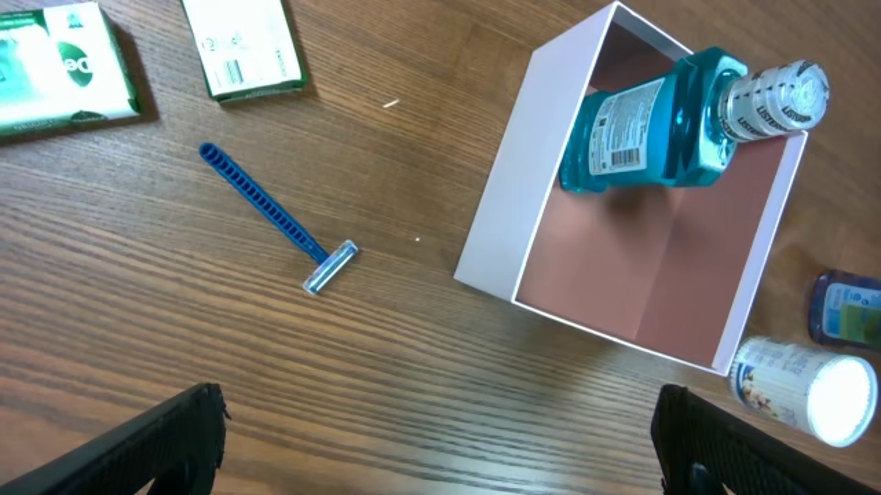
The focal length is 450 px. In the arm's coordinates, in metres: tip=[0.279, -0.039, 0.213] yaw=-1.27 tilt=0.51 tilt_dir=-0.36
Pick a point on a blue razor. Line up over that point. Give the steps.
Blue razor: at (332, 261)
Spot straight below the gripper: (334, 277)
Error right in the picture: about -0.002 m
Error up in the picture: about 0.012 m
Picture right, in the arm's axes = (cos(yaw), sin(yaw)) = (cos(-1.27), sin(-1.27)) = (0.296, -0.955)
Picture up, in the arm's axes = (-sin(yaw), cos(yaw)) = (0.955, 0.296)
Move = error right * picture right + error up * picture up = -0.002 * (0.296, -0.955) + 0.012 * (0.955, 0.296) = (0.011, 0.005) m
New position = tip + move = (0.279, -0.039) + (0.011, 0.005) = (0.290, -0.034) m
Distance to move = sqrt(0.011^2 + 0.005^2) = 0.012 m
Lined up before moving (within 0.02 m)? 0.012 < 0.02, so yes
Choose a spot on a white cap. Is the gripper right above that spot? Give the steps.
White cap: at (775, 101)
Spot straight below the gripper: (334, 277)
Error right in the picture: about 0.183 m
Error up in the picture: about 0.097 m
Picture right, in the arm's axes = (cos(yaw), sin(yaw)) = (cos(-1.27), sin(-1.27)) = (0.296, -0.955)
Picture up, in the arm's axes = (-sin(yaw), cos(yaw)) = (0.955, 0.296)
Move = error right * picture right + error up * picture up = 0.183 * (0.296, -0.955) + 0.097 * (0.955, 0.296) = (0.147, -0.146) m
New position = tip + move = (0.279, -0.039) + (0.147, -0.146) = (0.426, -0.185) m
Distance to move = sqrt(0.147^2 + (-0.146)^2) = 0.207 m
Lined up (within 0.02 m)? 0.207 >= 0.02, so no
